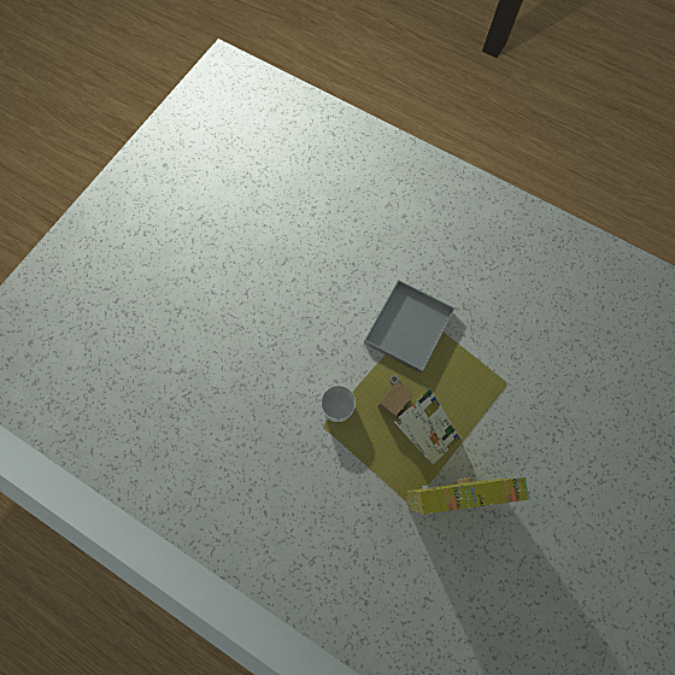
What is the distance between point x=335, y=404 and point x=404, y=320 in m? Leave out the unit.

0.27

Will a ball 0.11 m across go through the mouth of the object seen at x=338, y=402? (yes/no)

No.

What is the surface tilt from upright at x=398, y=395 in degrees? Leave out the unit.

90

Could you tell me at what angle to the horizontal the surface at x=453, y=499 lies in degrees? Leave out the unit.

0

